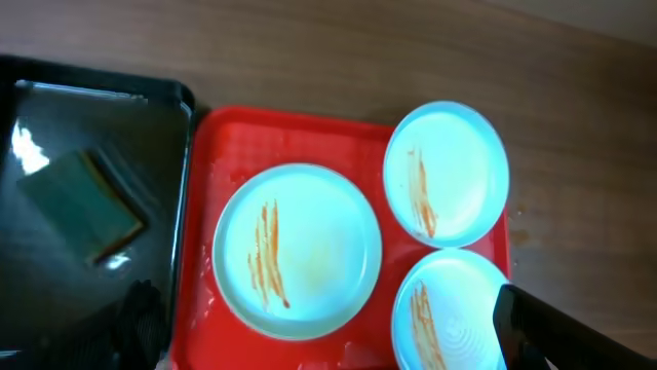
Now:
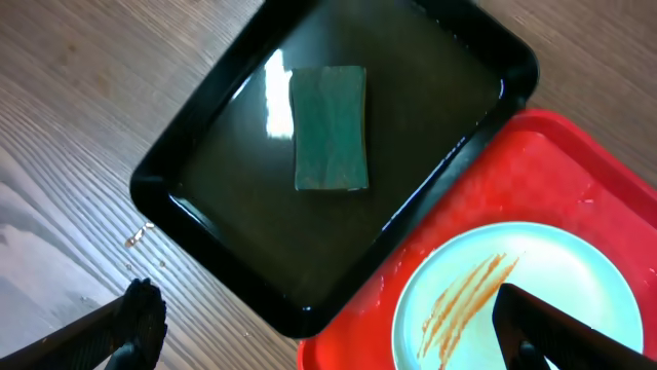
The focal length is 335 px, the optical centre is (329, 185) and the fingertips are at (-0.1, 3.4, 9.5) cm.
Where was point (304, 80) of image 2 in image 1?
[33, 182]
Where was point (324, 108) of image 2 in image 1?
[63, 191]
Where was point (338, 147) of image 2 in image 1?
[93, 211]
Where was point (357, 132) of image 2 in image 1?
[98, 192]
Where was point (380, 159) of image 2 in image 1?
[138, 198]
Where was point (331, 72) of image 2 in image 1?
[51, 164]
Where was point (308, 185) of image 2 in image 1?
[87, 251]
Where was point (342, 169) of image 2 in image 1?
[106, 223]
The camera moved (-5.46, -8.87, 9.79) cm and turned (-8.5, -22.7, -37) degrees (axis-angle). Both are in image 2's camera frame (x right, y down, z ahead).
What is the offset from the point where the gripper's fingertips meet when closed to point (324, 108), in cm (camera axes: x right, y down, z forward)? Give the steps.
Same point in image 1: (63, 191)
Lens distortion: small
With the camera's turn undone = (63, 191) rotated by (8.5, 22.7, 37) degrees = (276, 46)
Parallax in y = 46 - 108 = -62 px
Pixels from centre = 46 - 185 = -139 px
Depth = (focal length · move down - pixels from centre · move ahead) / parallax = (335 · (-8.87) - (-139) · 9.79) / (-62) = (-2971.45 - (-1360.81)) / (-62) = -1610.64 / (-62) = 26.0 cm
Right of the camera = (x - centre x) · depth / focal length = (324 - 329) · 26.0 / 335 = -0.4 cm
Down from the camera = (y - centre y) · depth / focal length = (108 - 185) · 26.0 / 335 = -6.0 cm
From the fingertips = (right, down, depth) - fingertips = (-0.4, -6.0, 26.0) - (-0.1, 3.4, 9.5) = (-0.3, -9.4, 16.5) cm
Between the fingers? no
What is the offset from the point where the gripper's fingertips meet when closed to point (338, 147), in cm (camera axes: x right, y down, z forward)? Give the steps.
Same point in image 1: (93, 211)
Lens distortion: small
With the camera's turn undone = (93, 211) rotated by (8.5, 22.7, 37) degrees = (285, 74)
Parallax in y = 74 - 147 = -73 px
Pixels from centre = 74 - 185 = -111 px
Depth = (focal length · move down - pixels from centre · move ahead) / parallax = (335 · (-8.87) - (-111) · 9.79) / (-73) = (-2971.45 - (-1086.69)) / (-73) = -1884.76 / (-73) = 25.8 cm
Right of the camera = (x - centre x) · depth / focal length = (338 - 329) · 25.8 / 335 = 0.7 cm
Down from the camera = (y - centre y) · depth / focal length = (147 - 185) · 25.8 / 335 = -2.9 cm
From the fingertips = (right, down, depth) - fingertips = (0.7, -2.9, 25.8) - (-0.1, 3.4, 9.5) = (0.8, -6.3, 16.3) cm
Between the fingers? no
